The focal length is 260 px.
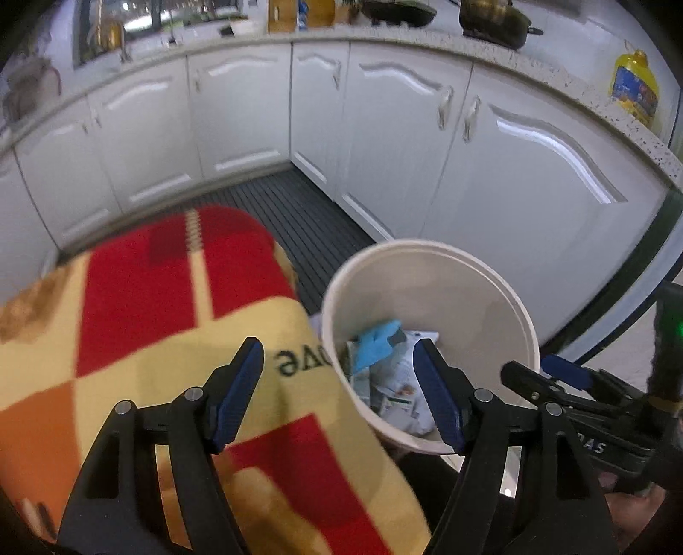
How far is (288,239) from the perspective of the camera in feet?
3.225

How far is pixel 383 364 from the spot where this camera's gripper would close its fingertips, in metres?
0.306

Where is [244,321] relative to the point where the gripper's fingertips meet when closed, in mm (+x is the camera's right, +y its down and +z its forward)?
(-62, -7, 37)

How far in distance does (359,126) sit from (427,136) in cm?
28.4

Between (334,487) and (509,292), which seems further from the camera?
(509,292)

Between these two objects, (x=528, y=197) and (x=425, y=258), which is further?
(x=528, y=197)

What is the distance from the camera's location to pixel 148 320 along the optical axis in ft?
0.514

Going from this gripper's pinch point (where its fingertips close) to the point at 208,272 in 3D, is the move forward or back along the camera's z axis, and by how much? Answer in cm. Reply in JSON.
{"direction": "forward", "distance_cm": 6.0}

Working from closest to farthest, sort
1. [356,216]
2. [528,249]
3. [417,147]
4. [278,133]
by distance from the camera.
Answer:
1. [528,249]
2. [417,147]
3. [356,216]
4. [278,133]

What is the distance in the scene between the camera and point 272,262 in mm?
214

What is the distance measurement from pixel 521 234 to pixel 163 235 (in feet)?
1.939

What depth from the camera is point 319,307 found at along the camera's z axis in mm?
804

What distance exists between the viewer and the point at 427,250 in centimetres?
34.2

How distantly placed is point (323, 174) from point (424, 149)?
59.0cm

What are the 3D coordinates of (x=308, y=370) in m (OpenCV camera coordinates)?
(-0.018, 0.055, 0.153)

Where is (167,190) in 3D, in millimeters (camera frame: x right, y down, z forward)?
(-826, -431, 1021)

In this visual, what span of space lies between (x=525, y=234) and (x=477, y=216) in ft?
0.409

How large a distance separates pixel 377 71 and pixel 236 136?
769 mm

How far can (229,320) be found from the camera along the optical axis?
0.545 feet

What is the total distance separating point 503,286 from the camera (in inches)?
12.10

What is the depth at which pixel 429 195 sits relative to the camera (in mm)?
629

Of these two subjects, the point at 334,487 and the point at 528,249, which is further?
the point at 528,249

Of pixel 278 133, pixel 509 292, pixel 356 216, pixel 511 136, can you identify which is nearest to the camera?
pixel 509 292

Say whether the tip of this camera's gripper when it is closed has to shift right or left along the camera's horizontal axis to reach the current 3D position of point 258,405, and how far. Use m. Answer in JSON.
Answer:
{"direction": "left", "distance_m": 0.045}

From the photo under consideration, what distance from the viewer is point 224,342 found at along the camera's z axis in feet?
0.510

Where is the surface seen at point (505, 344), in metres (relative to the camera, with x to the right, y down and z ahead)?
(0.231, 0.090, 0.304)

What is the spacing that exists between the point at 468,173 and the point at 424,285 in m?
0.310
